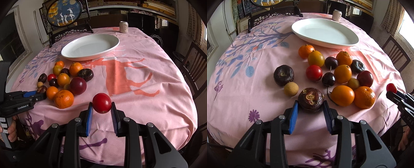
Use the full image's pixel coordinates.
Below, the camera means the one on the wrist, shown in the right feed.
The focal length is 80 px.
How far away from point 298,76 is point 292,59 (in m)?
0.050

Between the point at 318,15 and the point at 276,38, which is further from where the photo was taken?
the point at 318,15

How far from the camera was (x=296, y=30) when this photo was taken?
232 millimetres

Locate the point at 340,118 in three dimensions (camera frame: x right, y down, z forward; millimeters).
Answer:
(31, 38, 74)

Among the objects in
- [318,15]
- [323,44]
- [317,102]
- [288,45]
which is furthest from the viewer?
[318,15]

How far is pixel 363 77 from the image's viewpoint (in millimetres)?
136

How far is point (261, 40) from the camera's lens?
230mm

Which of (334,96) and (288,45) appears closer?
(334,96)

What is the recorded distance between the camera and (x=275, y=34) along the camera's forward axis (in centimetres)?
25.0

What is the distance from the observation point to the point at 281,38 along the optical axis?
0.233m

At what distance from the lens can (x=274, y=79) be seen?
13.6 cm

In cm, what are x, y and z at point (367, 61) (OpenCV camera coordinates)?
(18.6, -6.6, 20.6)

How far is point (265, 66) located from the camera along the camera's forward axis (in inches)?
6.55

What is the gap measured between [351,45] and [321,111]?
189 mm

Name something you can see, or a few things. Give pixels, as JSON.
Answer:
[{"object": "empty white oval plate", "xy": [349, 42]}, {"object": "dark brown water chestnut", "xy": [310, 100]}]

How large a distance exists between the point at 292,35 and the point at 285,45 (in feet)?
0.209

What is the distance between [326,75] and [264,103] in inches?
4.84

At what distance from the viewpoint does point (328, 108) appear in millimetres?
96
